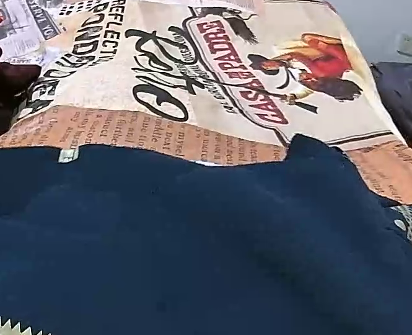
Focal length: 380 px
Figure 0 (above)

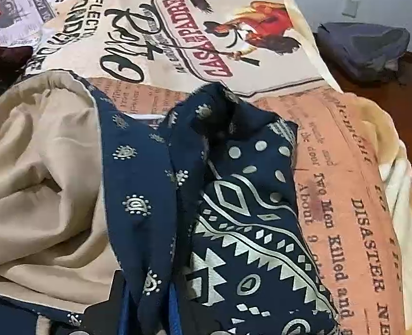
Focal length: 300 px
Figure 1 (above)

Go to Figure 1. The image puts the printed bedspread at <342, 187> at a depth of 19.1 cm.
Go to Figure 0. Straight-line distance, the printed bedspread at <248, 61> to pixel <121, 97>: 22.6 cm.
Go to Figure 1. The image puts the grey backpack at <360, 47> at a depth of 110.8 cm.
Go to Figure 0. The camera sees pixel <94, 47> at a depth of 52.3 cm.
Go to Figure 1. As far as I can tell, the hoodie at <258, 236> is 13.7 cm from the camera.
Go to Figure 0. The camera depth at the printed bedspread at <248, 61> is 52.1 cm.
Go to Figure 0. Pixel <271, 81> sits 48.4 cm from the camera.
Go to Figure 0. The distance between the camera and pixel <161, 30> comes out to 56.0 cm.
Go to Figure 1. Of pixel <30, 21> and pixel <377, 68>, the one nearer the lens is pixel <30, 21>.
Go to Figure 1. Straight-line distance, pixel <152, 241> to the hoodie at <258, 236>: 5.1 cm.
